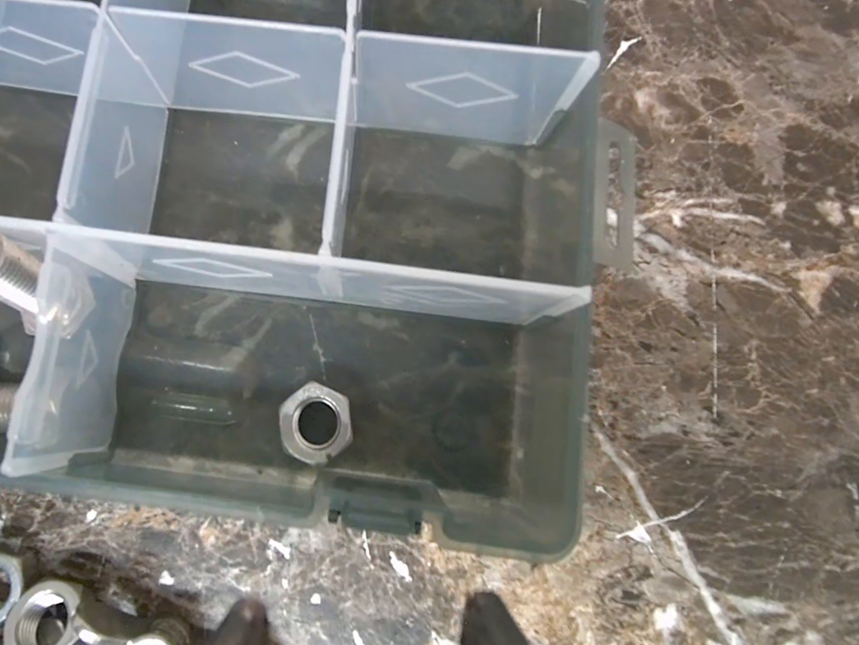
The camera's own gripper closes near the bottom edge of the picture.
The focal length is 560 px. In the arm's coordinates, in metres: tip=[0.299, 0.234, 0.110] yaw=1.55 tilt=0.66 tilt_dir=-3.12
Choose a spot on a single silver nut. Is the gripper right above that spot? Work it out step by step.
Single silver nut: at (315, 420)
Going straight down, the gripper lands at: (371, 525)
Gap right in the picture: about -0.020 m
Gap up in the picture: about 0.034 m
Picture right, in the arm's axes = (cos(yaw), sin(yaw)) = (cos(1.55), sin(1.55)) = (0.021, 1.000)
Picture up, in the arm's axes = (-sin(yaw), cos(yaw)) = (-1.000, 0.021)
Move = gap right * picture right + gap up * picture up = -0.020 * (0.021, 1.000) + 0.034 * (-1.000, 0.021) = (-0.034, -0.019) m
Goal = tip + move = (0.299, 0.234) + (-0.034, -0.019) = (0.265, 0.215) m
Length of the move = sqrt((-0.034)^2 + (-0.019)^2) = 0.039 m
Lined up (within 0.02 m)? 0.039 >= 0.02, so no
